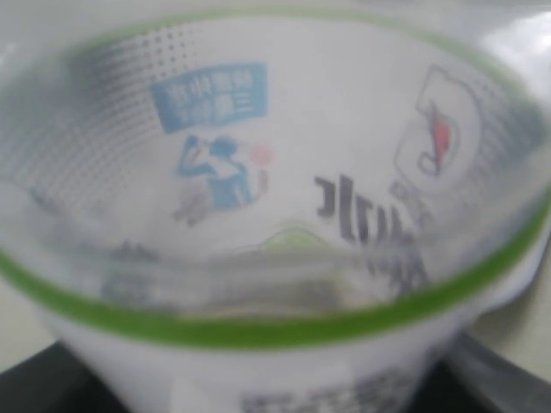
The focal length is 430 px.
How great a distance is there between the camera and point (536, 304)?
0.16 meters

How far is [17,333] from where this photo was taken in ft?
0.78

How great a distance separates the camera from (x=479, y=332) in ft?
0.54

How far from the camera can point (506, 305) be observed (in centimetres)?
16.7

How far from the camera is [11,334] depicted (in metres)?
0.24

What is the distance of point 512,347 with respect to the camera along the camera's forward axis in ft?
0.51

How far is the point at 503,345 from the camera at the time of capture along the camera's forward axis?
158 millimetres
